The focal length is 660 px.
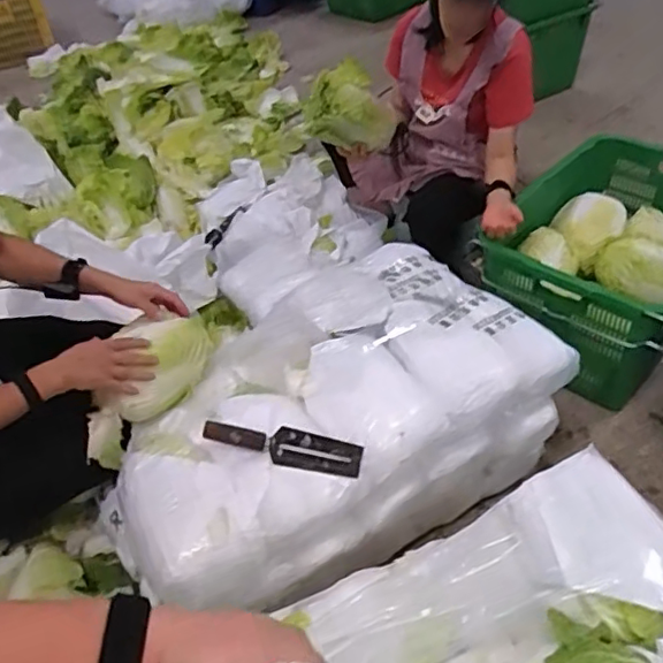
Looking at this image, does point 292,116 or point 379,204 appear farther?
point 292,116

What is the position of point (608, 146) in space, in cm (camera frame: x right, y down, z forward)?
(83.9, -56.0, 199.5)

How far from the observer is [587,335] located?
1.525m

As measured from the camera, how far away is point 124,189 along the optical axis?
248.1cm

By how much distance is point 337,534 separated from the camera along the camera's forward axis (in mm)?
1140

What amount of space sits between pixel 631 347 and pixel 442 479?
590 millimetres

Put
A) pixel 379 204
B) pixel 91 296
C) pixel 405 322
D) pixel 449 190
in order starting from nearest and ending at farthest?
pixel 405 322, pixel 91 296, pixel 449 190, pixel 379 204

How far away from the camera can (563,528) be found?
901 mm

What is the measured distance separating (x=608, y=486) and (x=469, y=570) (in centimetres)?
23.7

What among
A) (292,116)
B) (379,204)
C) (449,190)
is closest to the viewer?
(449,190)

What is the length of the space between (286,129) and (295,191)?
46.8 centimetres

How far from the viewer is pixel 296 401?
3.625ft

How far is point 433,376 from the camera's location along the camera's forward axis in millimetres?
1150

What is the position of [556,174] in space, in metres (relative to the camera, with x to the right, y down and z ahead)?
(0.646, -0.451, 1.889)

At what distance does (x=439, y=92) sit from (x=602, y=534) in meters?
1.547

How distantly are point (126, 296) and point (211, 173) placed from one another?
1483 mm

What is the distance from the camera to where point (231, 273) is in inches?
85.04

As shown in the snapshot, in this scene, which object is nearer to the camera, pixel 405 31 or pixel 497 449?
pixel 497 449

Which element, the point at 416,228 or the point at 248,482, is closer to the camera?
the point at 248,482

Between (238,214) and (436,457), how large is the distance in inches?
54.42

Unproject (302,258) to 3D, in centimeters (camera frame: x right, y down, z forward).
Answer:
(-10.0, -24.8, 223.4)

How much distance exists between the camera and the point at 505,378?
1119 mm

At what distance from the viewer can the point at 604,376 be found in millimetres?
1542
